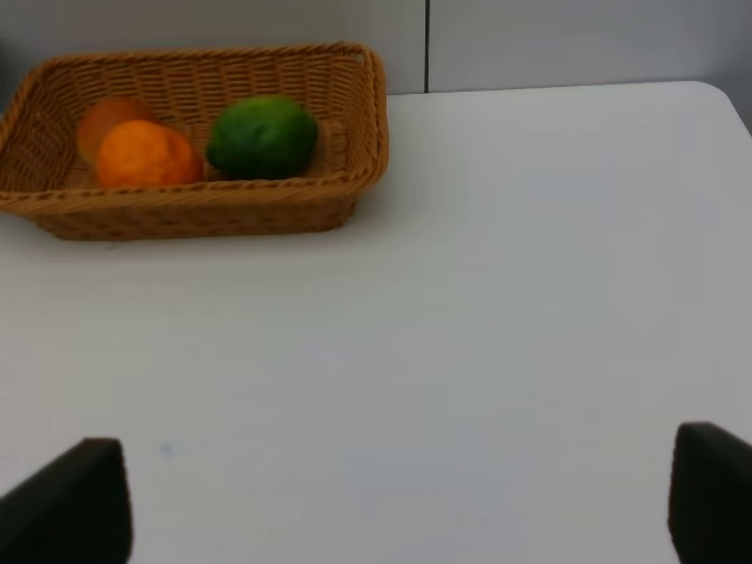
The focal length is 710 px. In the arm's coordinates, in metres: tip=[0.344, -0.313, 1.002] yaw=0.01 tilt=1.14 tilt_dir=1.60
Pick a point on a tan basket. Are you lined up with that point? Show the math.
Tan basket: at (201, 206)
Where the gripper would land if it went straight down: below the image
Offset right in the image ≈ -0.121 m
Offset up in the image ≈ 0.315 m
Image right, in the arm's axes = (cos(yaw), sin(yaw)) = (cos(0.01), sin(0.01)) = (1.000, 0.010)
Image up, in the arm's axes = (-sin(yaw), cos(yaw)) = (-0.010, 1.000)
Move = offset right × image right + offset up × image up = -0.121 × (1.000, 0.010) + 0.315 × (-0.010, 1.000) = (-0.124, 0.314) m
Goal = tip + move = (0.344, -0.313) + (-0.124, 0.314) = (0.220, 0.001) m
Length of the move = √((-0.124)² + 0.314²) = 0.338 m
Lined up (within 0.02 m)? 0.338 ≥ 0.02, so no
